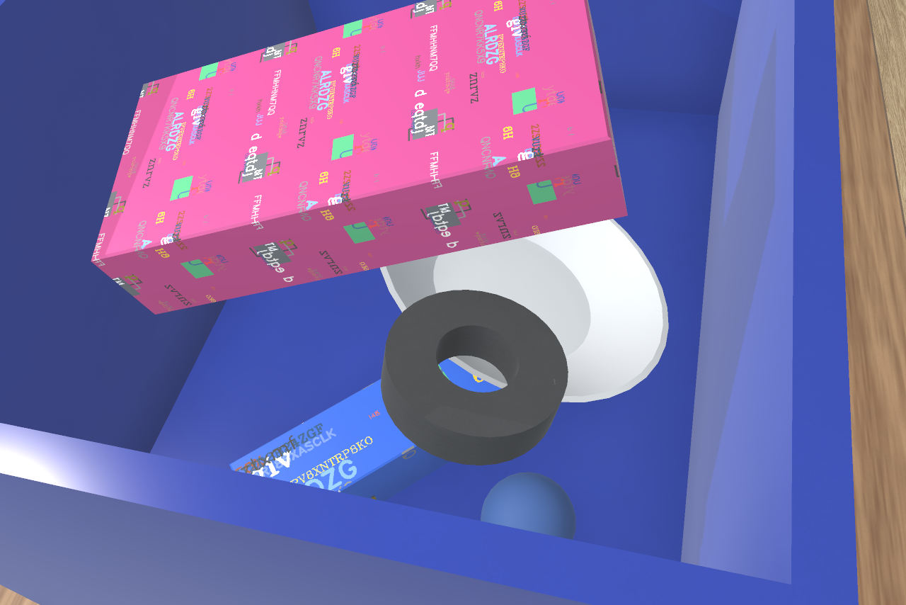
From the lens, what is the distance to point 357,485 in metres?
0.362

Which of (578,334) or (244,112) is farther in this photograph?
(578,334)

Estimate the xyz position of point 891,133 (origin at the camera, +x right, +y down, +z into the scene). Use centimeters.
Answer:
(98.8, -38.0, 175.4)

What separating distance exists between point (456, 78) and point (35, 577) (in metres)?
0.242

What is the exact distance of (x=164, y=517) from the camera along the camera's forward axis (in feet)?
0.553

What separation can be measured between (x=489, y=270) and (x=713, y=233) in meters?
0.132

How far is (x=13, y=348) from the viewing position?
1.044ft

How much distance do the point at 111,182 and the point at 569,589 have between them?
303 mm

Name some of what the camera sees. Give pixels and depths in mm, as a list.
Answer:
- box [362, 151]: 246 mm

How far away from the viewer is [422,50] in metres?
0.264

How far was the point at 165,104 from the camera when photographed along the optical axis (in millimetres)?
296

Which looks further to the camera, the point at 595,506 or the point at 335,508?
the point at 595,506

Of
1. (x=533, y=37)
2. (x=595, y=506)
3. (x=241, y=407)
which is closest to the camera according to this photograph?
(x=533, y=37)

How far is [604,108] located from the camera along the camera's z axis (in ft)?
0.735

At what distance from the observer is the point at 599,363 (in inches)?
14.22

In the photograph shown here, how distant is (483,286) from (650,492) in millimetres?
128

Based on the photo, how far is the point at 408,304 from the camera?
33.3 centimetres

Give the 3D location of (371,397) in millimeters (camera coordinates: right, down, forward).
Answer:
(-40, 47, 384)
